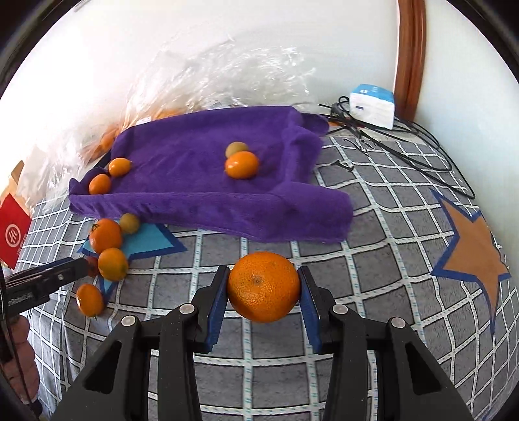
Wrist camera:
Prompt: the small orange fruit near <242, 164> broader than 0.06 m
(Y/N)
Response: N.

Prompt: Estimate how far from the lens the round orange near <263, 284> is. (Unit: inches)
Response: 3.7 in.

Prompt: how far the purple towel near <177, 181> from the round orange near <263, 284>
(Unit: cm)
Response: 18.8 cm.

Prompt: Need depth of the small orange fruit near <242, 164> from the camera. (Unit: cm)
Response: 20.1 cm.

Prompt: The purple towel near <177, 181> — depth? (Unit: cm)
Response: 22.8 cm.

